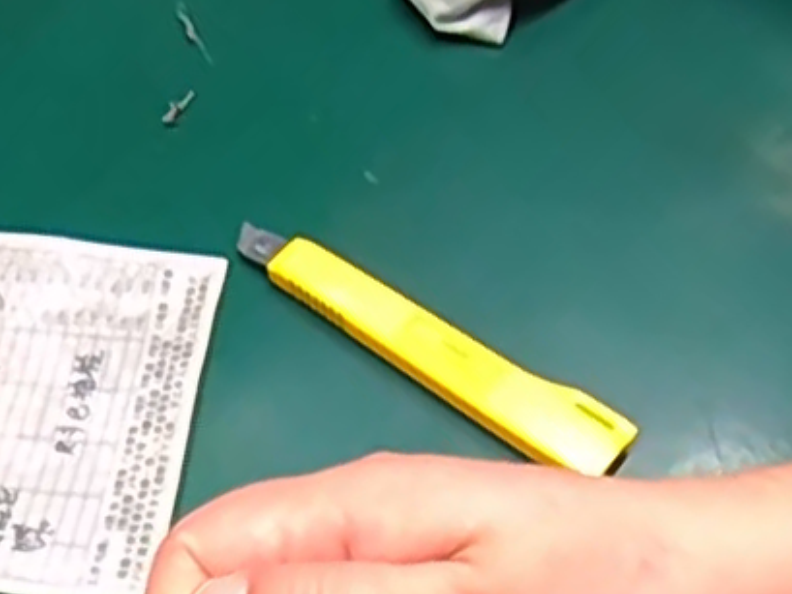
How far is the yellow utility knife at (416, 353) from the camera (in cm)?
32.7
